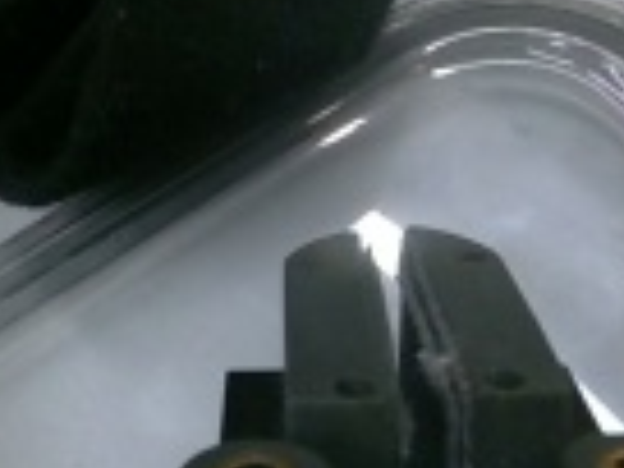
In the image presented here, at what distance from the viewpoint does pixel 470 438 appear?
0.236 ft

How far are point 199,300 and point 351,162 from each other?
27 mm

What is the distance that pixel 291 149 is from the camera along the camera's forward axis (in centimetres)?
13.3

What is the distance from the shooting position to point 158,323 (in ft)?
0.402

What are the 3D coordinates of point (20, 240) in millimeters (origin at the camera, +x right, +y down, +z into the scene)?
(-39, 1, 132)

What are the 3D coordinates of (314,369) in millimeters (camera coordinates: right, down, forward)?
(0, 11, 77)

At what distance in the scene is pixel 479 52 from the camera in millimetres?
137

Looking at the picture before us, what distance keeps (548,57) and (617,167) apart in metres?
0.019

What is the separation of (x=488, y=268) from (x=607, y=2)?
0.065 metres

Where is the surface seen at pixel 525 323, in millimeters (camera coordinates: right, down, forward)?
(17, 7, 81)

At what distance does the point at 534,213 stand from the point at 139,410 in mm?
54

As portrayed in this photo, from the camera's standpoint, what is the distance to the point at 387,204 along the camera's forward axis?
12.7 cm

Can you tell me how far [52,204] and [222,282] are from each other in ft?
0.091

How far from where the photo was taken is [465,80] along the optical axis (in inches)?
5.34

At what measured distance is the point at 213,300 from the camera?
0.405ft

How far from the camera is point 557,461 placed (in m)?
0.070

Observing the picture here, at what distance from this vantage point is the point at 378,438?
0.073 metres
